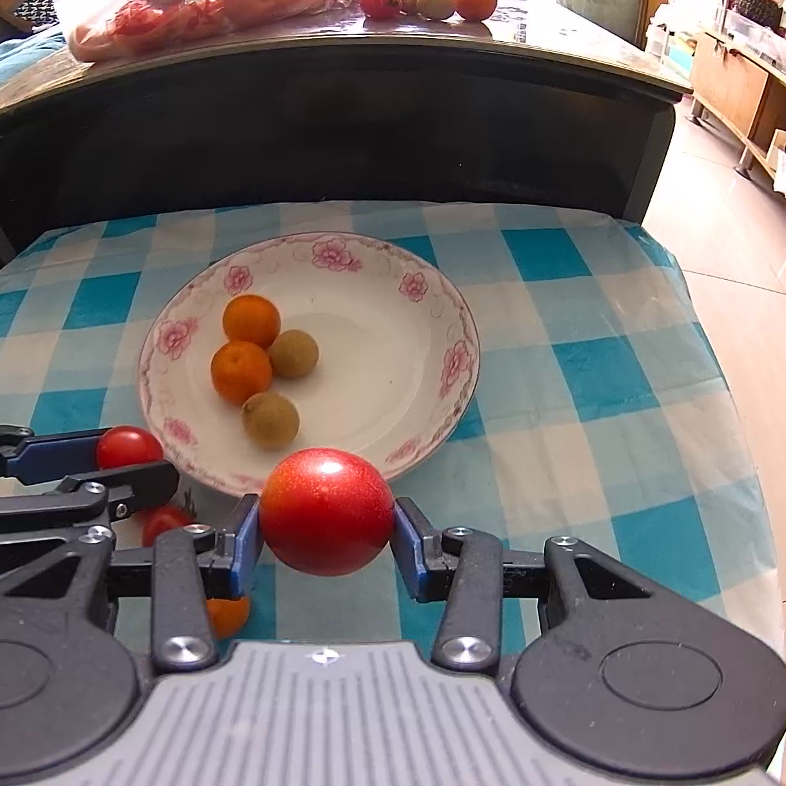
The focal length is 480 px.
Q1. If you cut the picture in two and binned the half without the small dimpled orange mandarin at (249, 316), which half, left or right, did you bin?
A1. right

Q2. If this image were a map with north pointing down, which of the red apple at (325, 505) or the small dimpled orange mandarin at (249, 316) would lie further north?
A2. the red apple

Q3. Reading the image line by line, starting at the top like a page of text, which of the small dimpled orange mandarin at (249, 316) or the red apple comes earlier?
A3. the small dimpled orange mandarin

